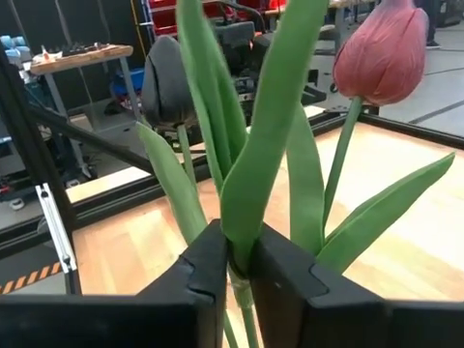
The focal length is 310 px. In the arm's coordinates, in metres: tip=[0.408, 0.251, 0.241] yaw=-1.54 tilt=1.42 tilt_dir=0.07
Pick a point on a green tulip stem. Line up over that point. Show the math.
Green tulip stem: pixel (236, 253)
Where the gripper would land: below the picture
Offset right in the picture ≈ -0.002 m
Offset up in the picture ≈ -0.015 m (measured parallel to the ground, though from here the point appears above the landing spot)
Picture right, in the arm's axes = (cos(yaw), sin(yaw)) = (cos(-1.54), sin(-1.54)) = (0.031, -1.000)
Picture up, in the arm's axes = (-sin(yaw), cos(yaw)) = (1.000, 0.031)
Move = offset right * picture right + offset up * picture up = -0.002 * (0.031, -1.000) + (-0.015) * (1.000, 0.031) = (-0.015, 0.002) m
Goal = tip + move = (0.408, 0.251) + (-0.015, 0.002) = (0.393, 0.253) m
Distance to move = sqrt((-0.015)^2 + 0.002^2) = 0.015 m
Lined up before the move (within 0.02 m)? 0.015 < 0.02, so yes
